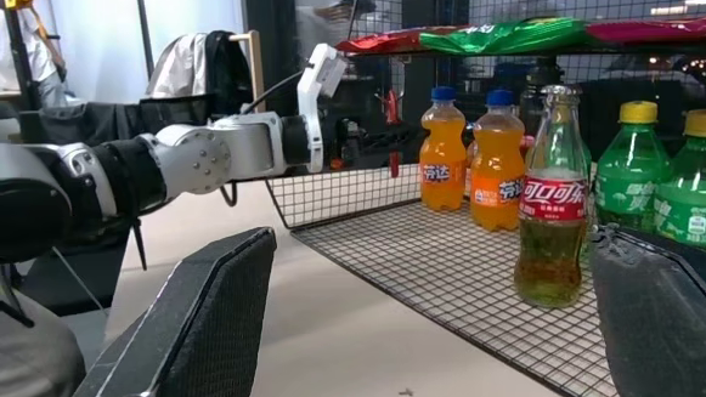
I'm about to grab the bottle seen at <552, 210>. How wide is it? Answer: I'd say 47 millimetres.
Give me the longest visible dimension of the bottle seen at <552, 210>. Answer: Estimated 175 millimetres.
Estimate the camera's range to the bottle seen at <552, 210>. Answer: That's 369 millimetres.
